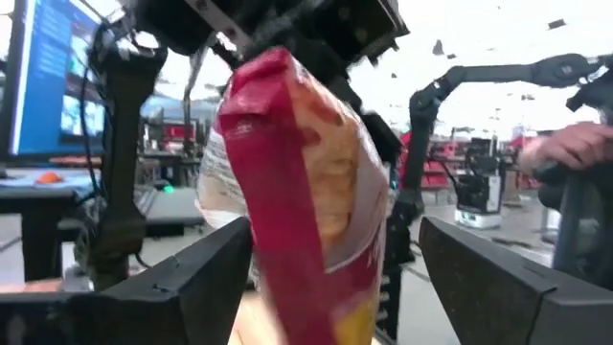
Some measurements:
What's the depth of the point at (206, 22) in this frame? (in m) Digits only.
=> 0.169
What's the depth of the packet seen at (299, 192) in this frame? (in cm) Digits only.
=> 8.8
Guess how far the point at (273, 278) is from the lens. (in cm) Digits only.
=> 9.6
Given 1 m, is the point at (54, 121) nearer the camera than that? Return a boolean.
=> true
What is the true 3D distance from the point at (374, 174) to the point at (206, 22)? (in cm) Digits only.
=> 13.4
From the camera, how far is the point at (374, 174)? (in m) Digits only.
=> 0.098
